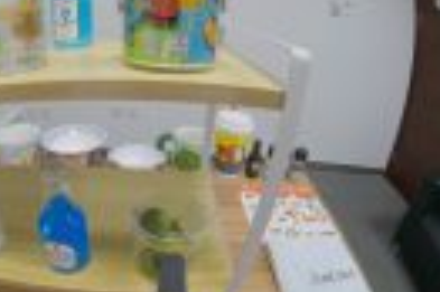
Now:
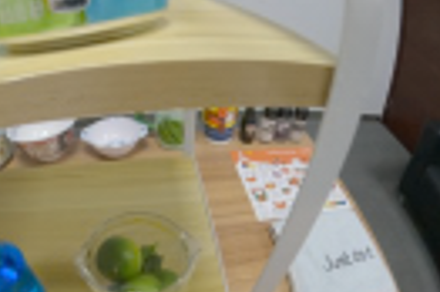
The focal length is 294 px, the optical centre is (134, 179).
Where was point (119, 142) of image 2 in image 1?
[140, 165]
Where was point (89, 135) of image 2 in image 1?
[115, 156]
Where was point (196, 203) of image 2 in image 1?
[208, 204]
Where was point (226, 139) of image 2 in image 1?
[233, 173]
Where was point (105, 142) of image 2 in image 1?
[129, 163]
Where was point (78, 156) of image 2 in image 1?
[102, 173]
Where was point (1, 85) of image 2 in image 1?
[150, 83]
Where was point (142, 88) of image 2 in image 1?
[207, 95]
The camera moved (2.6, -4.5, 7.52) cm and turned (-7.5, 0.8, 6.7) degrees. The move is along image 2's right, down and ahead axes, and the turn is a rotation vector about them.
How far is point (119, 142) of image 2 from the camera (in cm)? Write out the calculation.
In image 1: (140, 165)
Lens distortion: small
Without the rotation = (140, 165) rotated by (7.5, -0.8, -6.7) degrees = (132, 126)
Shift in y = 126 - 142 = -16 px
Pixels from centre = 126 - 179 = -53 px
Depth = (focal length * move down - pixels from centre * move ahead) / shift = (294 * (-4.5) - (-53) * 7.52) / (-16) = (-1323 - (-398.56)) / (-16) = -924.44 / (-16) = 57.8 cm
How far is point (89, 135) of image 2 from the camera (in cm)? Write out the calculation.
In image 1: (115, 156)
Lens distortion: small
Without the rotation = (115, 156) rotated by (7.5, -0.8, -6.7) degrees = (106, 119)
Shift in x = 106 - 89 = 17 px
Pixels from centre = 106 - 134 = -28 px
Depth = (focal length * move right - pixels from centre * move ahead) / shift = (294 * 2.6 - (-28) * 7.52) / 17 = (764.4 - (-210.56)) / 17 = 974.96 / 17 = 57.4 cm
